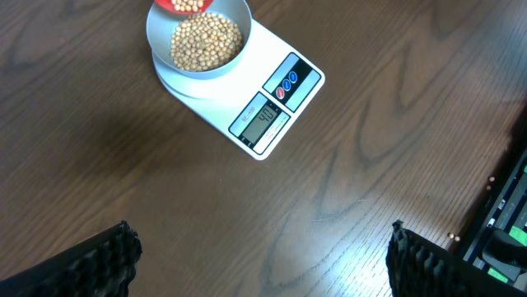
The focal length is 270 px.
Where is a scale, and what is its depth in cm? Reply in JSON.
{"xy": [251, 101], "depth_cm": 35.4}
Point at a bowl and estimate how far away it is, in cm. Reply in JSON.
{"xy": [163, 21], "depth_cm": 32.2}
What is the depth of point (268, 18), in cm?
40.2
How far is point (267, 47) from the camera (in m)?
0.37
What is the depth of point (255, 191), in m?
0.36
